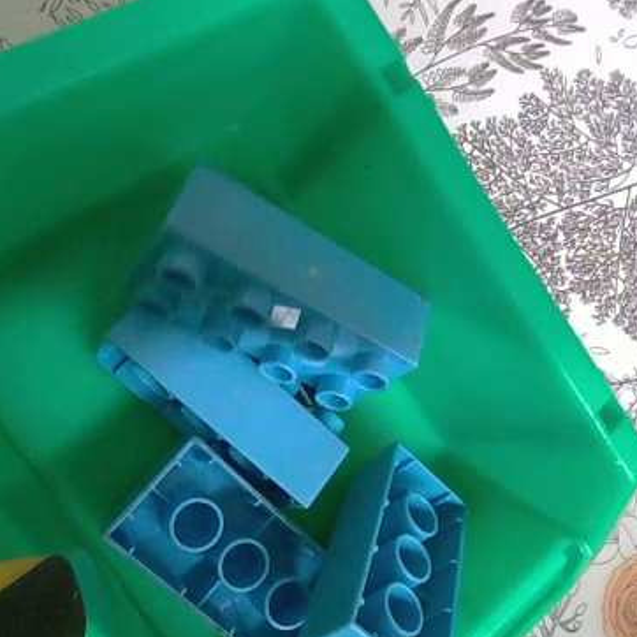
**To slide the small light-blue studded plastic brick at 238,271 away from the blue lego at 379,625, which way should I push it, right or left, from the camera's view?**
Left

**With a gradient filter shading the lower part of the frame, which of the blue lego at 379,625 or the small light-blue studded plastic brick at 238,271 receives heavier shading?**
The blue lego

**If the wrist camera were rolled a full turn about its viewing axis before the shot, which side of the blue lego at 379,625 would the small light-blue studded plastic brick at 238,271 appear on, right or left?**
Left

